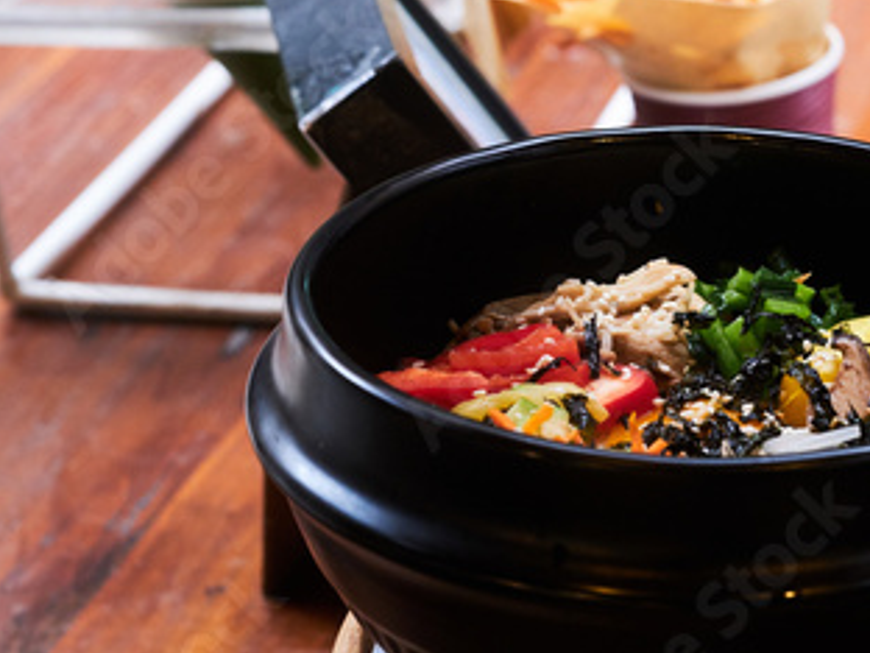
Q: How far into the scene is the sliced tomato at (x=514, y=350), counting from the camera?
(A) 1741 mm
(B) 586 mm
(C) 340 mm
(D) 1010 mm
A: B
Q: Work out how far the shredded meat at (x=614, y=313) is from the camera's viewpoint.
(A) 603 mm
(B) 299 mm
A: A
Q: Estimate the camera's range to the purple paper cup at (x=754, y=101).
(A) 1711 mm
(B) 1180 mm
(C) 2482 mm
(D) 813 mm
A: D
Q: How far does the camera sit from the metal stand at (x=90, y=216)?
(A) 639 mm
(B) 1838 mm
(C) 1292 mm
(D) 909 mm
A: D
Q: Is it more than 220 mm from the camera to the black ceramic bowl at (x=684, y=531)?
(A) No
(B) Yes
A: B
